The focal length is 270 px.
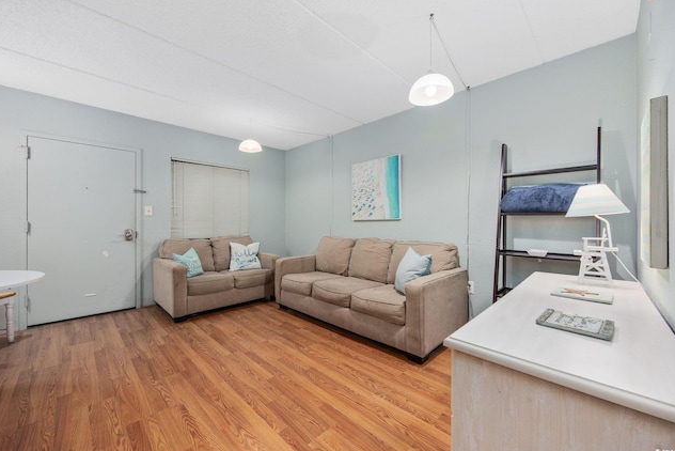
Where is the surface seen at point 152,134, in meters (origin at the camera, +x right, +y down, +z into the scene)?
(-2.44, -1.20, 3.56)

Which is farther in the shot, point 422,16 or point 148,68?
point 148,68

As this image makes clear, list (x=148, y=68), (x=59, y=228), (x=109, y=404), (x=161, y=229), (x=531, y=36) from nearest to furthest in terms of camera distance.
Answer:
(x=109, y=404) < (x=531, y=36) < (x=148, y=68) < (x=59, y=228) < (x=161, y=229)

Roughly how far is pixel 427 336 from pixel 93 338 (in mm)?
3078

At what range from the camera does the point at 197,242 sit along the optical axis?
3.72 metres

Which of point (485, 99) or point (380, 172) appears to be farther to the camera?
point (380, 172)

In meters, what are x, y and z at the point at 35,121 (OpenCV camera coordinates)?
(-3.19, -1.10, 2.85)

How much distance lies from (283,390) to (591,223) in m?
2.56

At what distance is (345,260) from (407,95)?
2007 mm

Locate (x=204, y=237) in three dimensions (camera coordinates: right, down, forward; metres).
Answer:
(-1.97, 0.18, 4.01)

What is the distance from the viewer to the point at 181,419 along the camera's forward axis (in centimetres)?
153

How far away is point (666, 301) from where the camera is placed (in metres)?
1.06

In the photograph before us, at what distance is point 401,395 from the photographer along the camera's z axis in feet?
5.70

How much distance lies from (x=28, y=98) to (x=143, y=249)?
190cm

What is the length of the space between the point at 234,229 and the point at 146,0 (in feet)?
10.1

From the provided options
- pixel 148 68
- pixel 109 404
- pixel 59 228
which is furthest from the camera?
pixel 59 228

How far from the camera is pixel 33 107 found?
283 centimetres

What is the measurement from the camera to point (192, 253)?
3385mm

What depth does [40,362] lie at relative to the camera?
6.98 ft

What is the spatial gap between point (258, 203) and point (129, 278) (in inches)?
80.7

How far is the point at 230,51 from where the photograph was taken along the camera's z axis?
2.15 metres

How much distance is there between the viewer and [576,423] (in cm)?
67
